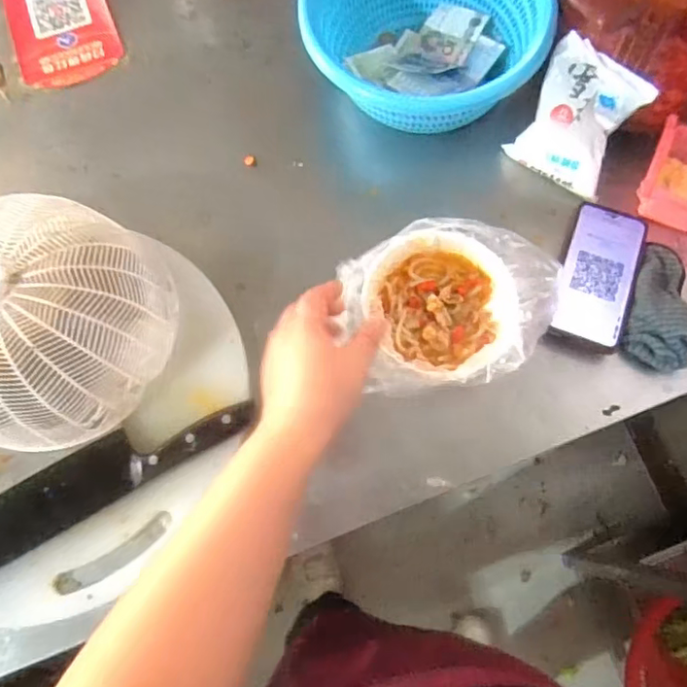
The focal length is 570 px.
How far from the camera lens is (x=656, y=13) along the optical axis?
485 mm

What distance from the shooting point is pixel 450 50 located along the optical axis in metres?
0.67

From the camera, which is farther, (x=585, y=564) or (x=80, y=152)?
(x=585, y=564)

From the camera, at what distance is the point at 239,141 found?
0.69 meters

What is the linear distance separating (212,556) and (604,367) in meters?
0.42

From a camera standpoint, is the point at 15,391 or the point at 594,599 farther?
the point at 594,599

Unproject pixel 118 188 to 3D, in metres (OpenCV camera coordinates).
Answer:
(-0.254, -0.177, 0.683)

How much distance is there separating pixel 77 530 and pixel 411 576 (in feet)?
3.04

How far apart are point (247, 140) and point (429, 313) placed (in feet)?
1.12

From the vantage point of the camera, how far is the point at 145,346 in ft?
1.84

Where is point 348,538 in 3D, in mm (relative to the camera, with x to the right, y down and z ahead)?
(15, 446, 1305)

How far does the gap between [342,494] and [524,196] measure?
1.279 feet

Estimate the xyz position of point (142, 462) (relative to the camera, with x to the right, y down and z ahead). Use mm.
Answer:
(-180, 108, 538)

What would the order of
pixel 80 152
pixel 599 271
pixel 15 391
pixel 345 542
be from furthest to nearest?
pixel 345 542 → pixel 80 152 → pixel 599 271 → pixel 15 391

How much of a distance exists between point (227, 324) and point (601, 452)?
104.0cm

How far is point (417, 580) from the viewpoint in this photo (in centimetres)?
129.4

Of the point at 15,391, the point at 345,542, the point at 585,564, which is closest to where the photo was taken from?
the point at 15,391

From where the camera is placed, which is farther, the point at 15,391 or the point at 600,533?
the point at 600,533

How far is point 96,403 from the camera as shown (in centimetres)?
52.8

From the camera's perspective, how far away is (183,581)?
1.095ft

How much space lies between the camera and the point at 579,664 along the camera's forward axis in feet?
3.93

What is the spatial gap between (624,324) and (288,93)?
468mm

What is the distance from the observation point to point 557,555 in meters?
1.25
